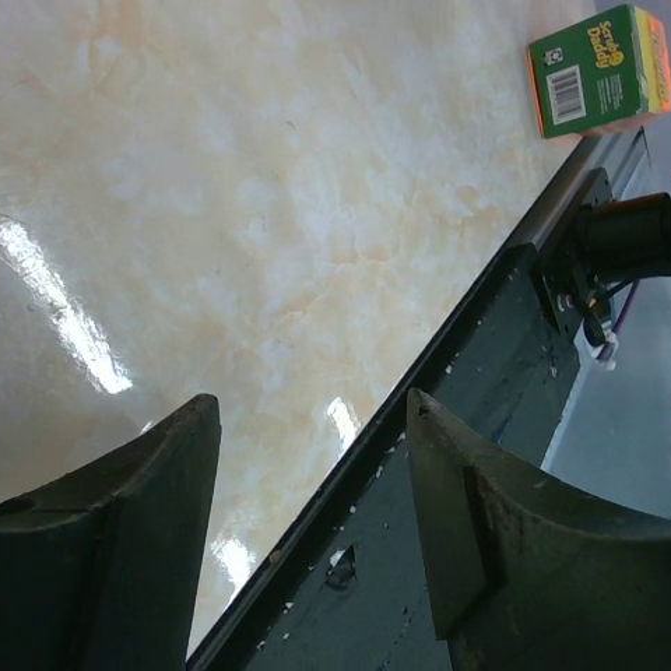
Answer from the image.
[request] What's the distance between the gripper's fingertips and the green sponge box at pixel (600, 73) (millimeters)? Roughly is fine.
[reply] 365 mm
